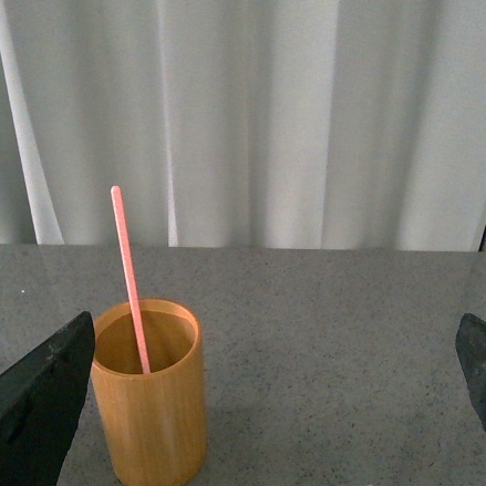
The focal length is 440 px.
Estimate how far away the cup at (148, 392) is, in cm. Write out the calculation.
Actual size ≈ 7.5 cm
Endpoints: (95, 395), (203, 390)
Apparent size = √((203 - 95)² + (395 - 390)²) = 108 px
Depth = focal length × actual size / apparent size = 440 × 7.5 / 108 = 30.6 cm
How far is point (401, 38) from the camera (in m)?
0.510
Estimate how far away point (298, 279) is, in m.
0.583
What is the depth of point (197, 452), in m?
0.344
